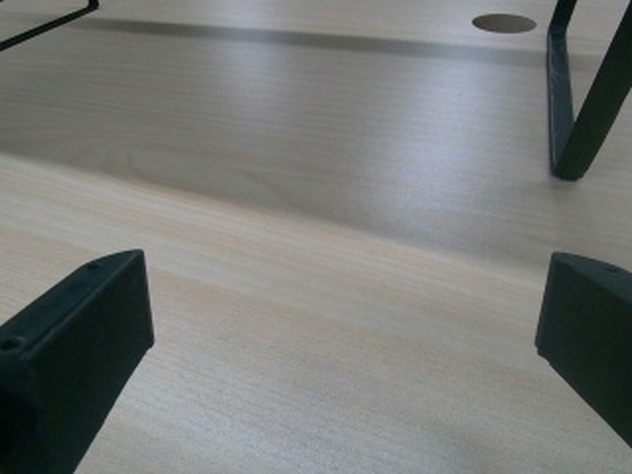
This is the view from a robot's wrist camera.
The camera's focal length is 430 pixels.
farther from camera: the spot at x=534, y=56 than the spot at x=220, y=318? (yes/no)
yes
How far off is the spot at x=81, y=309 from whoever took this picture?
6.8 centimetres
Please tell me the depth of the spot at x=72, y=342 as seen from the camera.
6.6 centimetres
